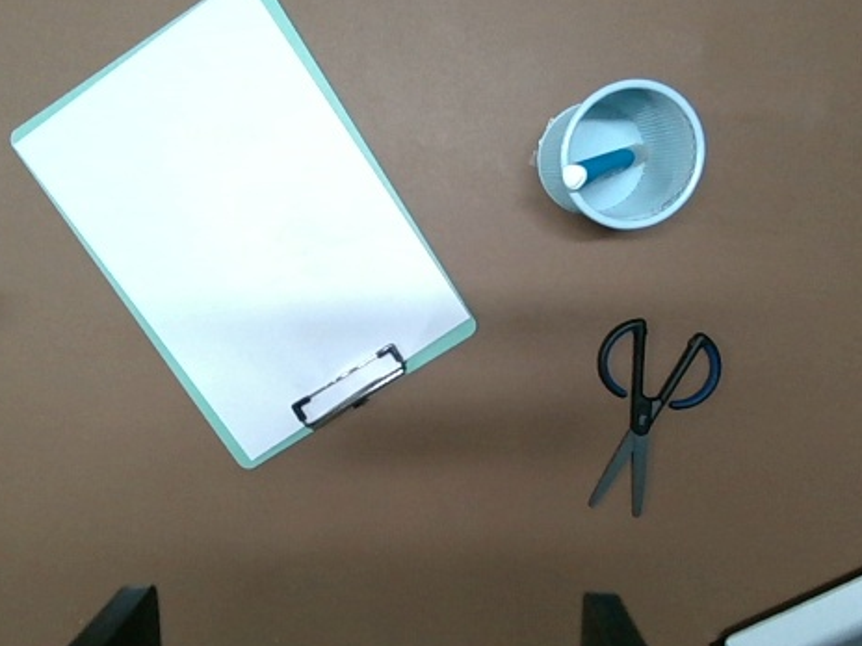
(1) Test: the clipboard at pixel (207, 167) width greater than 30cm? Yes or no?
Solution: no
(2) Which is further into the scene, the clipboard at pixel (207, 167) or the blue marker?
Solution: the clipboard
